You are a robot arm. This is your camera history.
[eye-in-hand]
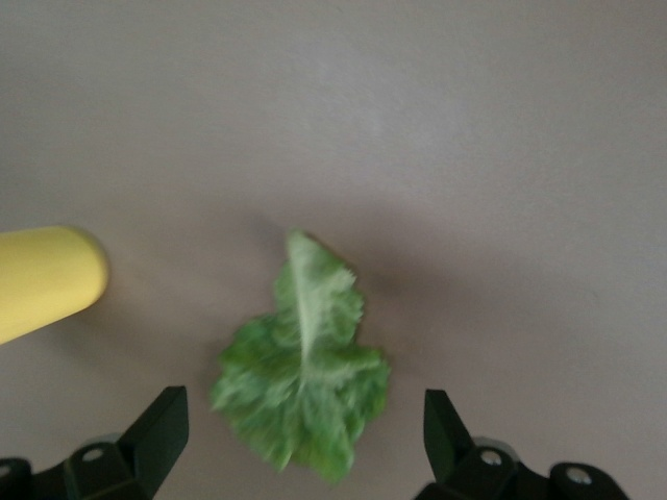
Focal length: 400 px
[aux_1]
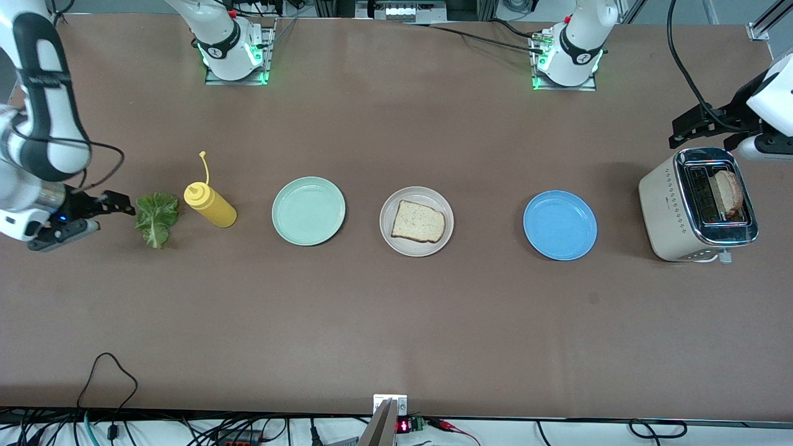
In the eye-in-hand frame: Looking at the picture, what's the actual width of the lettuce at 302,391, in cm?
11.1cm
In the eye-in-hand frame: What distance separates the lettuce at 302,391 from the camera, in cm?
26.6cm
